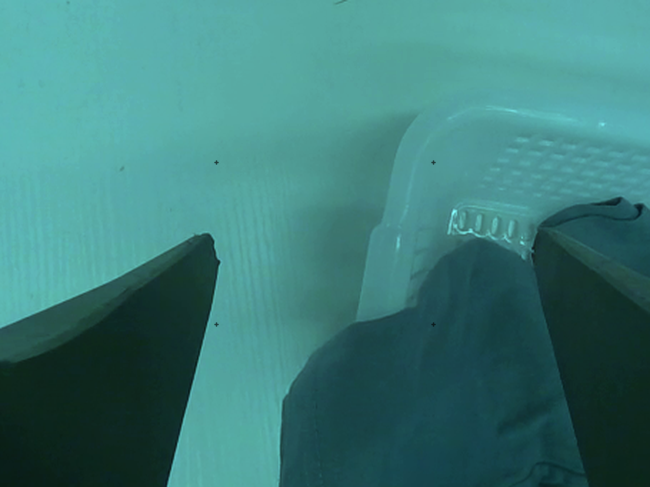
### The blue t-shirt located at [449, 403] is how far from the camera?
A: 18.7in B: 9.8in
B

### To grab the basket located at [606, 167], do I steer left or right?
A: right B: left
A

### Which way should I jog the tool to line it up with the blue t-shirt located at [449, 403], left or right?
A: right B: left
A

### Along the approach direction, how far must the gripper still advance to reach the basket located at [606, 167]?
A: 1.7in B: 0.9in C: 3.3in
C

